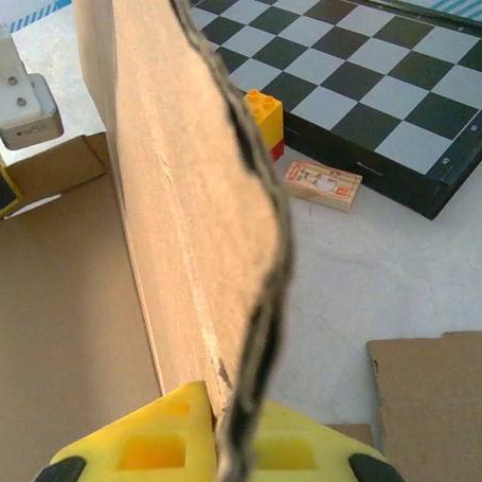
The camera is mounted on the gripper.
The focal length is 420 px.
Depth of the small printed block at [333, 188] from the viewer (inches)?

about 13 in

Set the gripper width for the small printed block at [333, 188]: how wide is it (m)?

about 0.03 m

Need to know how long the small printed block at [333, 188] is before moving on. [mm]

about 58 mm

